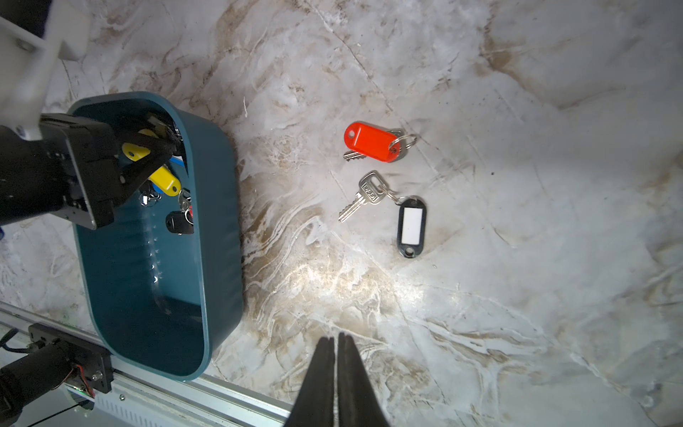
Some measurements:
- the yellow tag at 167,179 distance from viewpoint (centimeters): 26.7
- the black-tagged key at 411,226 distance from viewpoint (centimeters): 20.2
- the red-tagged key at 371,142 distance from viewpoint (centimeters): 20.0
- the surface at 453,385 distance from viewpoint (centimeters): 21.5
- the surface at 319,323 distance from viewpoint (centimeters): 24.8
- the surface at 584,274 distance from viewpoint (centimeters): 17.3
